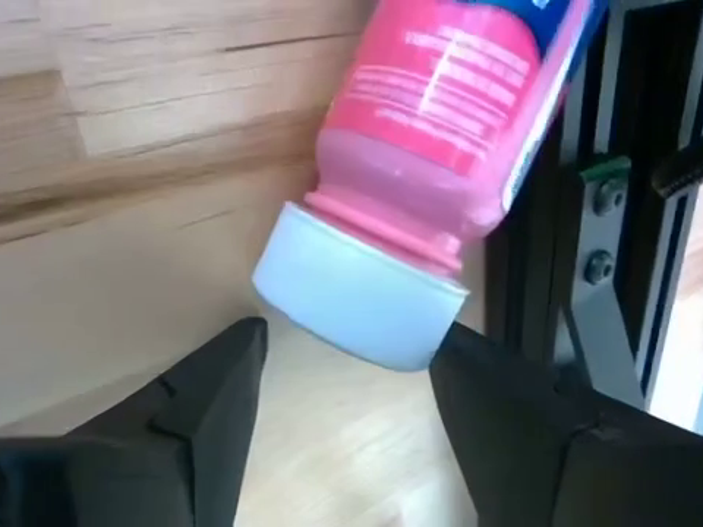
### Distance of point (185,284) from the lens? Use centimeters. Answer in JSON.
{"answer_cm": 9.7}

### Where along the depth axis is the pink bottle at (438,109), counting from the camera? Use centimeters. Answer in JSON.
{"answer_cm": 7.7}

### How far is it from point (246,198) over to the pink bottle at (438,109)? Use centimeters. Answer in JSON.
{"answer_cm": 4.3}

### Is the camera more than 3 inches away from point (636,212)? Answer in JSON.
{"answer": true}

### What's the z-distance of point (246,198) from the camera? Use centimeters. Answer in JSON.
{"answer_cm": 9.8}

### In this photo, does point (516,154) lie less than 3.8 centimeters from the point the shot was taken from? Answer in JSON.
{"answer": false}

